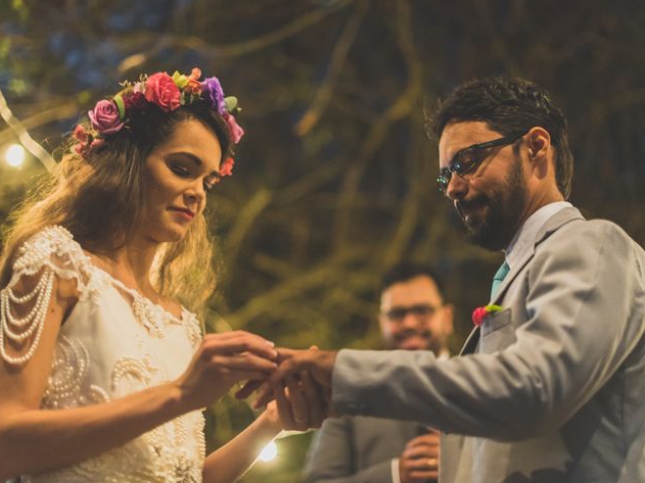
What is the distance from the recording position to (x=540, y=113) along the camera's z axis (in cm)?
271

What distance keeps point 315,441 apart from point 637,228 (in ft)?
9.22

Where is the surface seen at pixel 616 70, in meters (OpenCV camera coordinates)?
(1.79, -1.04, 5.69)

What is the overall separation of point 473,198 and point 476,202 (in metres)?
0.01

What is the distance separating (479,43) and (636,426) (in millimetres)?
4277

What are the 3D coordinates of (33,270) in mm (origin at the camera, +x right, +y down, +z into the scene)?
(-713, 71, 2312)

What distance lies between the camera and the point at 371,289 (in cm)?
680

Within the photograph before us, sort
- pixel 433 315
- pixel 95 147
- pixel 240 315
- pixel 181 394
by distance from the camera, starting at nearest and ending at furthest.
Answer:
pixel 181 394 < pixel 95 147 < pixel 433 315 < pixel 240 315

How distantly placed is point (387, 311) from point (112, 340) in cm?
205

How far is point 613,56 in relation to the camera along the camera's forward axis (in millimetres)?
5589

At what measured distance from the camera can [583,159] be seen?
19.4ft

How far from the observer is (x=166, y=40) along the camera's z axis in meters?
4.78

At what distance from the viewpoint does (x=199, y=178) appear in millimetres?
2753

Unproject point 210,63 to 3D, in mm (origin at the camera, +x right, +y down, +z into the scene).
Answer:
(-680, -1076, 5670)

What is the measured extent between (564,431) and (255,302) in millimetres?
4358

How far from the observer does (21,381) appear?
2229mm

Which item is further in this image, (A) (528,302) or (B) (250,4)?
(B) (250,4)

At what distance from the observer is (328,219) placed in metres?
6.96

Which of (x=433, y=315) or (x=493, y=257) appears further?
(x=493, y=257)

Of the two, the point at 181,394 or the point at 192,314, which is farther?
the point at 192,314

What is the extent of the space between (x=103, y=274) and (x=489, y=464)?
1.11 m

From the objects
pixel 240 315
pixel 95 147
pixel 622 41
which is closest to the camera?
pixel 95 147

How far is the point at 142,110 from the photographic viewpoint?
9.15 ft
